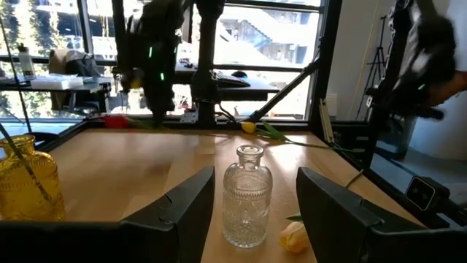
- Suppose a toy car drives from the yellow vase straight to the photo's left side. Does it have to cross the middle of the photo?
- No
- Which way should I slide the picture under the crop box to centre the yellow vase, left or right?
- Right
